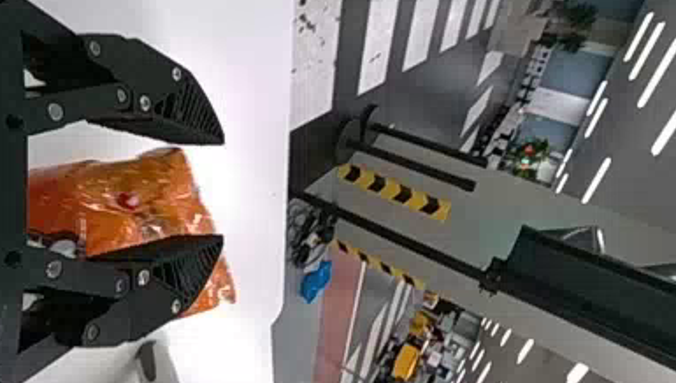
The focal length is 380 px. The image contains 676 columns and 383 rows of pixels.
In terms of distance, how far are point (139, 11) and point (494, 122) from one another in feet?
36.641

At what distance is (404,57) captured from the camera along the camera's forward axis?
2.917 meters

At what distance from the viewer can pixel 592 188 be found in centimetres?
744.6

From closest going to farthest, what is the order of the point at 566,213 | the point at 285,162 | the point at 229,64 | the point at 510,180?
the point at 229,64 < the point at 285,162 < the point at 566,213 < the point at 510,180

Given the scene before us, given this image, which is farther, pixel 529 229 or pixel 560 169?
pixel 560 169

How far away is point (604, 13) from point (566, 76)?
1.955m

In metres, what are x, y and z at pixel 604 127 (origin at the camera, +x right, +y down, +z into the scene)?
(6.307, -1.516, 8.774)

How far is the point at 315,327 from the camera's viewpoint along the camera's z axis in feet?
11.655

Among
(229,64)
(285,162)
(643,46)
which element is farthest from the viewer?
(643,46)

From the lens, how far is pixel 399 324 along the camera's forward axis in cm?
862.9

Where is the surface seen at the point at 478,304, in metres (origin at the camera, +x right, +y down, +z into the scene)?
(0.915, 0.737, 2.451)

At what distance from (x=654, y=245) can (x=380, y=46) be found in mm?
2119

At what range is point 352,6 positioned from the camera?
2006mm

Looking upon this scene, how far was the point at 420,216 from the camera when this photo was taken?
245.0 cm

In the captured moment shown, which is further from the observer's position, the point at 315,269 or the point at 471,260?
the point at 315,269

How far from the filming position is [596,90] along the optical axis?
460.76 inches

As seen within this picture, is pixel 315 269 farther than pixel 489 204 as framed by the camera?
Yes

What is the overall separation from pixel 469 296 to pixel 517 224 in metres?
0.559

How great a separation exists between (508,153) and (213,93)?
1078.4 cm

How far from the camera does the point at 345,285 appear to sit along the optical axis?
13.328 feet

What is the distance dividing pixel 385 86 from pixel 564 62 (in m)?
11.790

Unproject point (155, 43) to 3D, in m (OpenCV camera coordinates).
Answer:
(-0.159, -0.130, 0.333)

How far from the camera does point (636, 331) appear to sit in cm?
133.2
